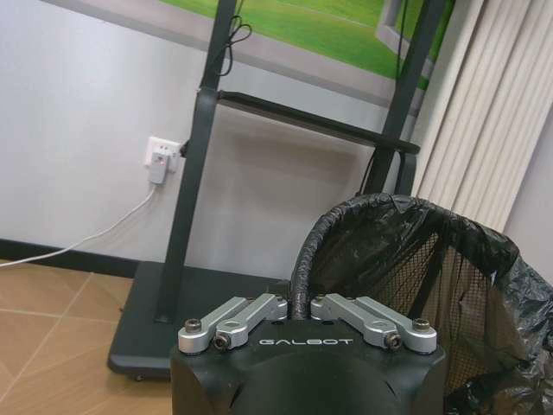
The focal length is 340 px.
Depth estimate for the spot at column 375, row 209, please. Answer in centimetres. The spot at column 375, row 209 sits about 24.6 centimetres away.
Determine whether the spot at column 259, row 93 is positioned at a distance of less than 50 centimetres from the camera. no
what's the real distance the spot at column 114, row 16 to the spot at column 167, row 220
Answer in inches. Straight line: 21.7 inches.
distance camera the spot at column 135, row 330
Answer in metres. It's about 0.680 metres away.
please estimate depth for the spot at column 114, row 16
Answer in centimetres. 85.1 centimetres, roughly.
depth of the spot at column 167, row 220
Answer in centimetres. Somewhere near 101.5 centimetres.
